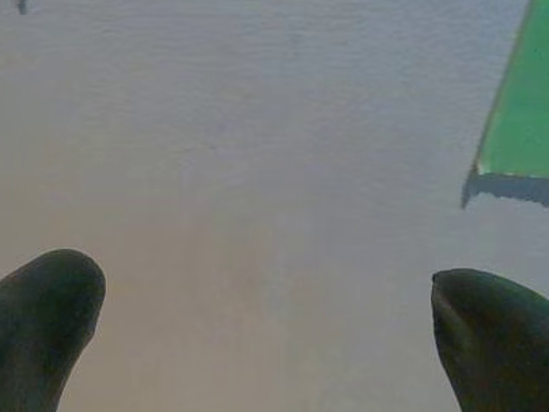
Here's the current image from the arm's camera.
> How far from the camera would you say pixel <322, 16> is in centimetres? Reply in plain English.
The camera sees pixel <322, 16> at a depth of 20.4 cm.
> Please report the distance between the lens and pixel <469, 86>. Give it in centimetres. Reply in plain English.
In this image, the depth of pixel <469, 86> is roughly 21.1 cm.
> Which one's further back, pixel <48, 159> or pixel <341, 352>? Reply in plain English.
Between pixel <341, 352> and pixel <48, 159>, the one that lies farther from the camera is pixel <341, 352>.
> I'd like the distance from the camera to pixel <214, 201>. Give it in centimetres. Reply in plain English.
The camera depth at pixel <214, 201> is 27.9 cm.
